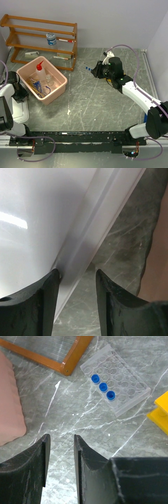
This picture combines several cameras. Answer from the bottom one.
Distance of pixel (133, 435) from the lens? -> roughly 0.305 meters
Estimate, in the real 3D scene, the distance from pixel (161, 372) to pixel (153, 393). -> roughly 0.045 meters
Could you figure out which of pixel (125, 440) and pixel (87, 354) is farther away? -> pixel (87, 354)
